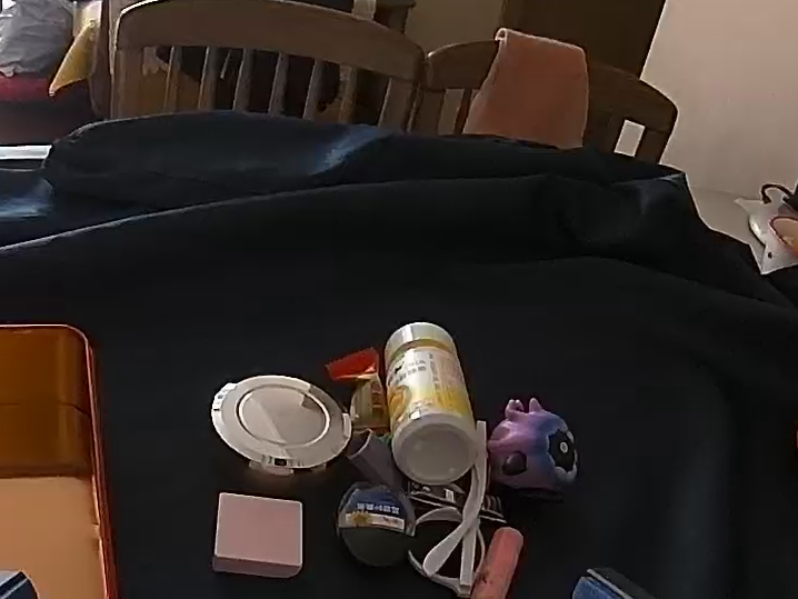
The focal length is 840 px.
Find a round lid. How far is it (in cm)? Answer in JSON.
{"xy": [281, 423], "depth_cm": 43.7}
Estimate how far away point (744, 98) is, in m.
1.147
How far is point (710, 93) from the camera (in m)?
1.213
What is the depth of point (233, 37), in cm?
113.4
